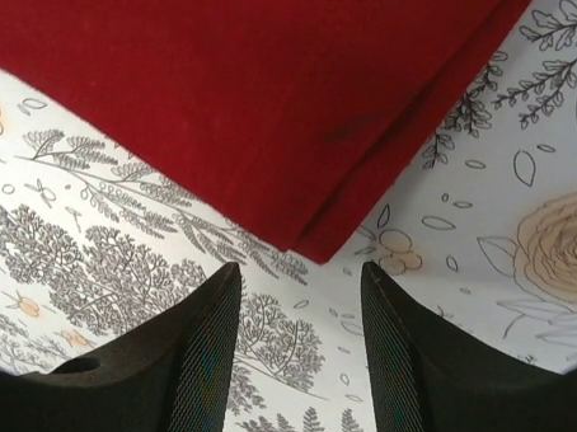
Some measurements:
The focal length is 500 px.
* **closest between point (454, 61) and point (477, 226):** point (454, 61)
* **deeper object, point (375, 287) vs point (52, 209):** point (52, 209)
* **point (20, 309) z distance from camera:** 25.4 cm
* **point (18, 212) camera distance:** 20.2 cm
